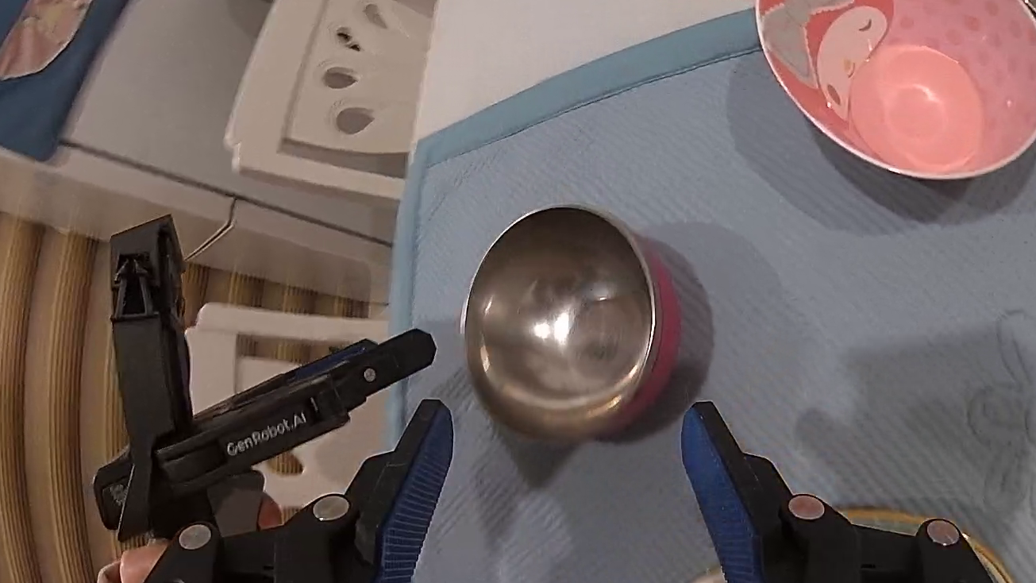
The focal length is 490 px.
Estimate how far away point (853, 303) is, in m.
0.190
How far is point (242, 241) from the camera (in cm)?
77.2
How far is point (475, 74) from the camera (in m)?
0.387
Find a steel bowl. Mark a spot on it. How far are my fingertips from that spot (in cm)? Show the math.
Where the fingertips would meet: pixel (560, 416), depth: about 12.9 cm
Steel bowl: pixel (571, 324), depth: about 24.3 cm
Ahead = object depth - fingertip depth = 24.3 - 12.9 = 11.4 cm
Right of the fingertips: about 0.6 cm
Down from the fingertips: about -1.5 cm
Total distance = sqrt(ahead^2 + right^2 + down^2) = sqrt(11.4^2 + 0.6^2 + (-1.5)^2) = 11.5 cm
